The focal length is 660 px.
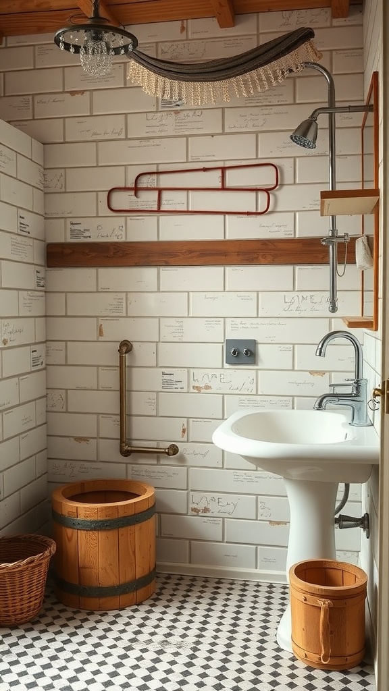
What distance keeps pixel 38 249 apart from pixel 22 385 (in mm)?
678

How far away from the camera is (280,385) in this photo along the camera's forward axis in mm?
3035

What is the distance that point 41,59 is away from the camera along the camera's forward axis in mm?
3230

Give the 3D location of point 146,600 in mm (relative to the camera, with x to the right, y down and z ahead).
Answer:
(-210, 1111, 2867)

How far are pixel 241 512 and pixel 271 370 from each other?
686mm

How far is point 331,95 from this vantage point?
107 inches

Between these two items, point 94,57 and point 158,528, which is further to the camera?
point 158,528

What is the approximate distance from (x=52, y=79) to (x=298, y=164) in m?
1.29

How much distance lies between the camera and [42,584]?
2.69 metres

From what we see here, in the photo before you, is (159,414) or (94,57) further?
(159,414)

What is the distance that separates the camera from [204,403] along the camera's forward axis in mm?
3123

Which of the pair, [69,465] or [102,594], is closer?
[102,594]

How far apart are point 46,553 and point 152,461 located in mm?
725

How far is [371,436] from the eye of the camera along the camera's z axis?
2.31 m

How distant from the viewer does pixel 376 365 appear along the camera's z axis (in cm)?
228

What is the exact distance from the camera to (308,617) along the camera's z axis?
2.27 metres

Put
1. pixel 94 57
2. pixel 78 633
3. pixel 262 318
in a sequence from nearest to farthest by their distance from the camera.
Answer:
pixel 94 57
pixel 78 633
pixel 262 318

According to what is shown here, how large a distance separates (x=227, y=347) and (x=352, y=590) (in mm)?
1237

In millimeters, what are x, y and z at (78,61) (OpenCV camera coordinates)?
(-565, -1381, 3201)

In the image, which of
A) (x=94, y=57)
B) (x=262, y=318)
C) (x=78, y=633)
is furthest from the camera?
(x=262, y=318)

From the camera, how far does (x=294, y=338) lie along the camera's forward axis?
9.90ft

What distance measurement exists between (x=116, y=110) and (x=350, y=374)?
1665mm

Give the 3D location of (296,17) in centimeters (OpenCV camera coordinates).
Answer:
(46, -147, 296)
